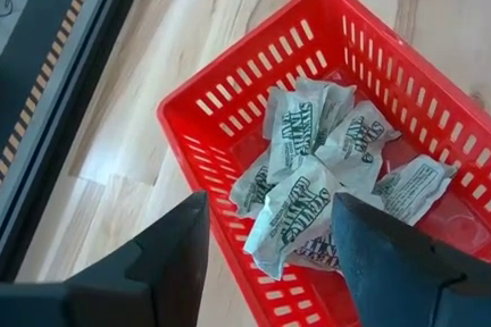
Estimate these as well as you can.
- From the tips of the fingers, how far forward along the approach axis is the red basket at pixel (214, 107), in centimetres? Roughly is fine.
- about 11 centimetres
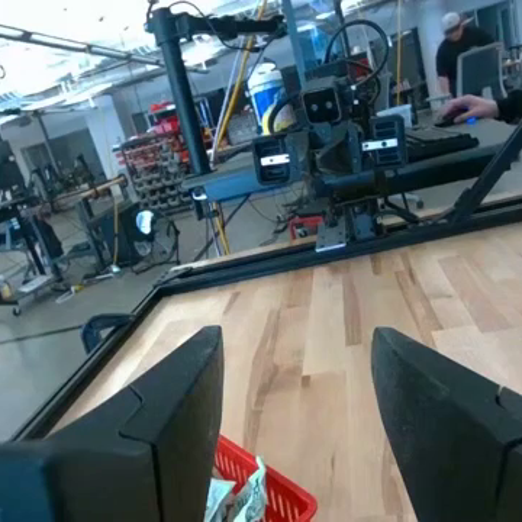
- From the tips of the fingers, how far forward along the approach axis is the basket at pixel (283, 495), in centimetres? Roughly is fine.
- about 11 centimetres
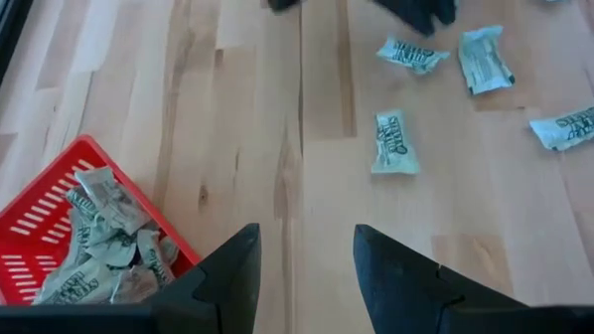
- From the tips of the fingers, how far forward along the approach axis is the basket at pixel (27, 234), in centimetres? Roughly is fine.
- about 12 centimetres
